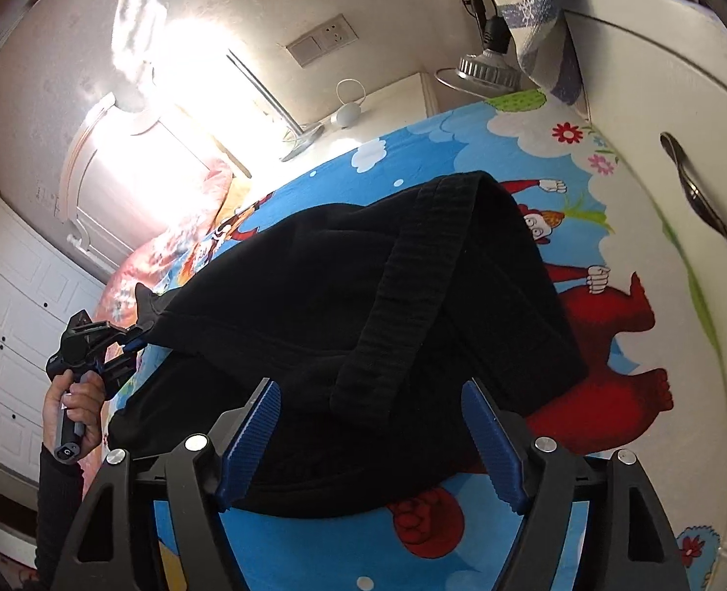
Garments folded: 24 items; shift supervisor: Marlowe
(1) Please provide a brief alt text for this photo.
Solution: Two grippers are positioned around a black garment spread over colorful cartoon bedding in a bedroom.
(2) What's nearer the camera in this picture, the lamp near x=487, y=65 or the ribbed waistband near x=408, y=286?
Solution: The ribbed waistband is in front.
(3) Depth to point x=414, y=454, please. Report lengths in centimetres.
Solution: It's roughly 15.6 cm from the lens.
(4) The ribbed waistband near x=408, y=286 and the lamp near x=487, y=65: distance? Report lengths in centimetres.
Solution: That's roughly 43.0 cm.
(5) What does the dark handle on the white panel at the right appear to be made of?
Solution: The handle appears to be made of metal.
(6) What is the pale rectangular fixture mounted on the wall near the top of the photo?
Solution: An electrical switch and socket panel
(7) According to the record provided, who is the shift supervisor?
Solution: Marlowe
